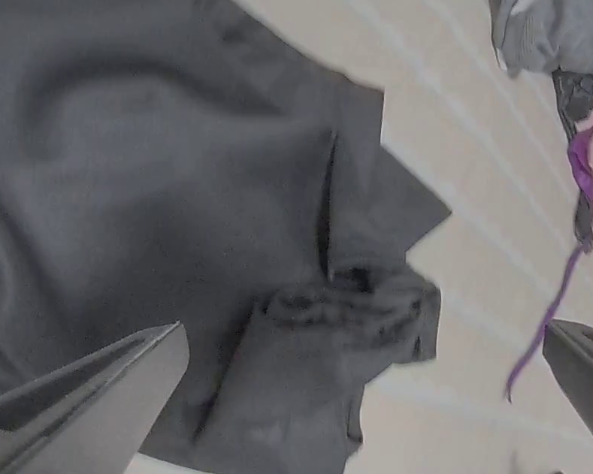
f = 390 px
In the comparison between the point at (103, 315) and the point at (499, 185), the closer to the camera is the point at (103, 315).
The depth of the point at (456, 219) is 12.0 in.
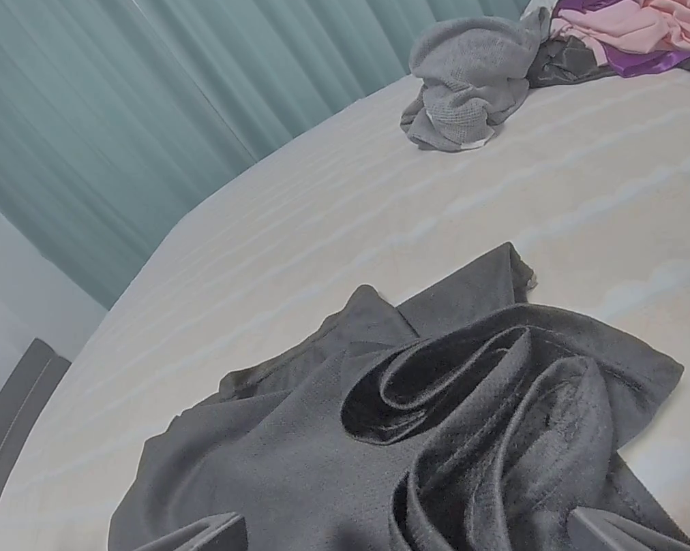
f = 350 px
In the comparison between the point at (228, 397) and the point at (353, 240), the closer to the camera is the point at (228, 397).
The depth of the point at (146, 374) is 16.1 in.
